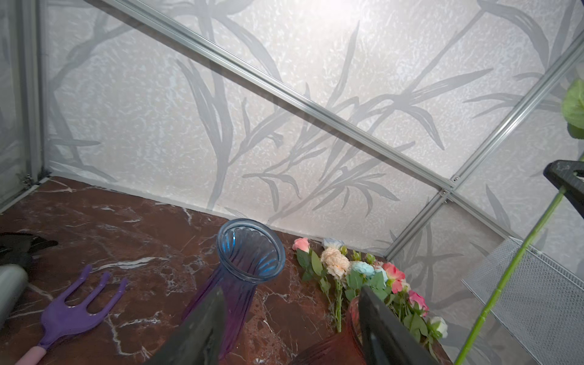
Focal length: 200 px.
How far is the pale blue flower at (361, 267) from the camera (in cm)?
56.0
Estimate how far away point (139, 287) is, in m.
0.378
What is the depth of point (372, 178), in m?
0.735
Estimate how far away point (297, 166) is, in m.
0.646
